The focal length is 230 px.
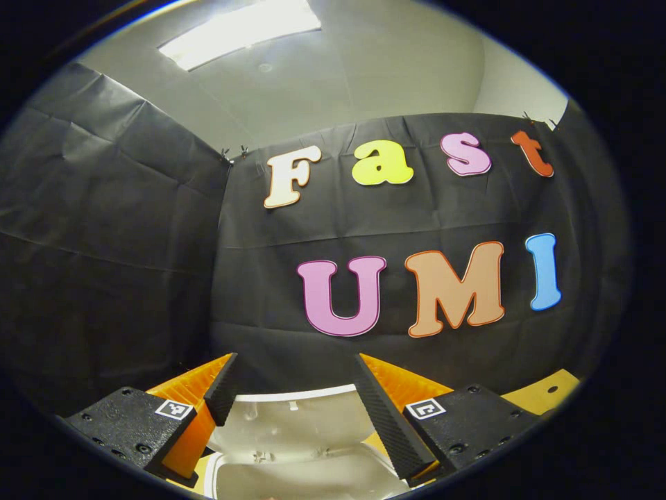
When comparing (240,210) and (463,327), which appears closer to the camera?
(463,327)

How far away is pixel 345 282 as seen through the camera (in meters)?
0.677

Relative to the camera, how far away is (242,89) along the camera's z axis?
134.1 centimetres

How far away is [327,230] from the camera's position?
73.6 centimetres

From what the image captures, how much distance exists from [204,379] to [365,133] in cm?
96.7

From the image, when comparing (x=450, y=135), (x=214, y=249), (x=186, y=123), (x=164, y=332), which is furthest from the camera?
(x=186, y=123)

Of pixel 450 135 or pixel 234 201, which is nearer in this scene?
pixel 450 135

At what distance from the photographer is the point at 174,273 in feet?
2.022

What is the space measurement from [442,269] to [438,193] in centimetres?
27.8

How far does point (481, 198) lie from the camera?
23.21 inches

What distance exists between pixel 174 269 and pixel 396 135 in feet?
3.346

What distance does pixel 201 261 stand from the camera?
2.536 ft

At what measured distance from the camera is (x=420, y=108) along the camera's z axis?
1.717m

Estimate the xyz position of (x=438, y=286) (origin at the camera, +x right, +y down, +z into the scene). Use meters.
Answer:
(0.311, 0.118, 0.585)

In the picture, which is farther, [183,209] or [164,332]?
[183,209]

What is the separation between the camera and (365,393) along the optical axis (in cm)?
10.8

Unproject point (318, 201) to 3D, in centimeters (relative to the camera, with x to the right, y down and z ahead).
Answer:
(-4.8, -20.1, 77.6)

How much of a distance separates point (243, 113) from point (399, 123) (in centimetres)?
166.8

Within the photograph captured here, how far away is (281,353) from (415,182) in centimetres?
81.5

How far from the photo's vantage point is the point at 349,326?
641 mm

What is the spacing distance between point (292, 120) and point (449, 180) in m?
1.832

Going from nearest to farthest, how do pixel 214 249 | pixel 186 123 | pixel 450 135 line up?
pixel 450 135, pixel 214 249, pixel 186 123

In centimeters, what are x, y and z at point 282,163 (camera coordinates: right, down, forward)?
(-21.3, -43.4, 87.8)
